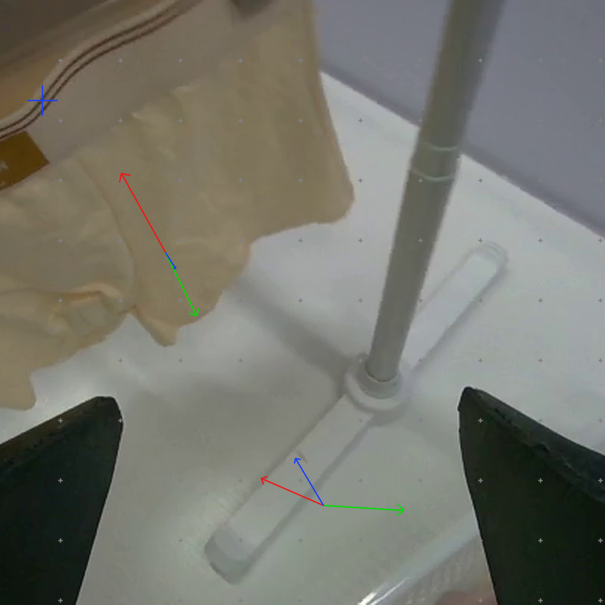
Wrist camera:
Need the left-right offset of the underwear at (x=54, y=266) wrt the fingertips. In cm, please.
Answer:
The lateral shift required before the jaws line up with the underwear at (x=54, y=266) is 12.8cm left.
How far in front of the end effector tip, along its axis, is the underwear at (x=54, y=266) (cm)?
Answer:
The axial distance from the jaws to the underwear at (x=54, y=266) is 14.3cm.
